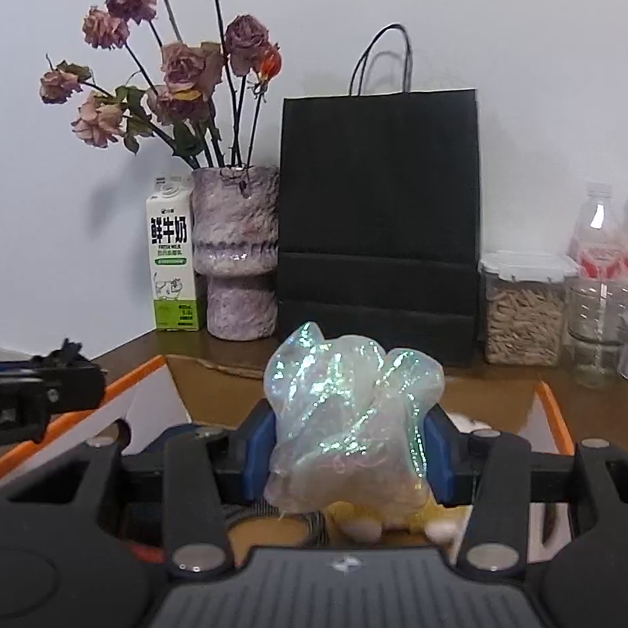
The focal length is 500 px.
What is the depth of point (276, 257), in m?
0.686
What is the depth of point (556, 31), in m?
0.575
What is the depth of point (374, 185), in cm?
59.6
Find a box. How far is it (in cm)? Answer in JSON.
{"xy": [146, 372], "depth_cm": 40.4}
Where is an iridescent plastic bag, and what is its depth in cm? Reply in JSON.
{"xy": [351, 412], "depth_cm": 12.8}
